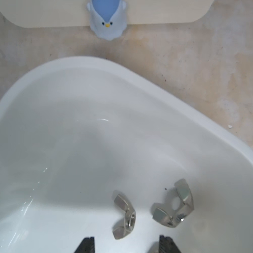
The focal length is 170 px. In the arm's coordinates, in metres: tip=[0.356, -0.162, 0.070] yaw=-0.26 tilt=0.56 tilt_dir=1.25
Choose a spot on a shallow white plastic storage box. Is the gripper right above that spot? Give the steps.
Shallow white plastic storage box: pixel (78, 63)
Spot straight below the gripper: (129, 218)
Error right in the image ≈ -0.027 m
Error up in the image ≈ 0.090 m
Image right, in the arm's axes = (cos(yaw), sin(yaw)) = (cos(-0.26), sin(-0.26)) = (0.966, -0.257)
Image up, in the arm's axes = (-sin(yaw), cos(yaw)) = (0.257, 0.966)
Move = error right * image right + error up * image up = -0.027 * (0.966, -0.257) + 0.090 * (0.257, 0.966) = (-0.003, 0.094) m
Goal = tip + move = (0.356, -0.162) + (-0.003, 0.094) = (0.353, -0.068) m
Distance to move = sqrt((-0.003)^2 + 0.094^2) = 0.094 m
Lined up (within 0.02 m)? 0.094 >= 0.02, so no
